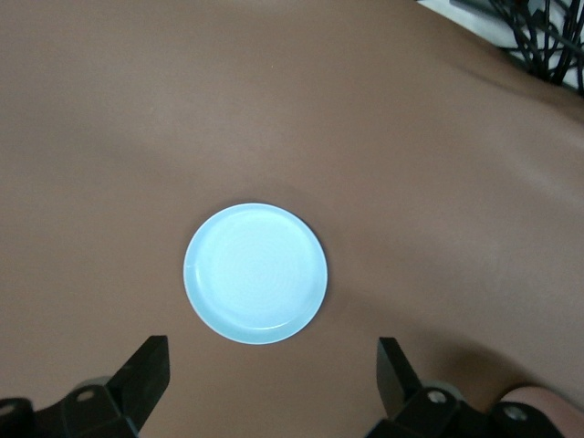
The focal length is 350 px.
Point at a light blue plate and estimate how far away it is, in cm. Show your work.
Location: (256, 264)
Opposite edges: (183, 273), (327, 273)
Span in the image = 327 − 183 = 144 px
True span ≈ 18.7 cm
Depth = focal length × true span / span in the image = 350 × 18.7 / 144 = 45.5 cm
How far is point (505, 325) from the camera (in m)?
0.460
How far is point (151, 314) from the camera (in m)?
0.490
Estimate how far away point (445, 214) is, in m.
0.450
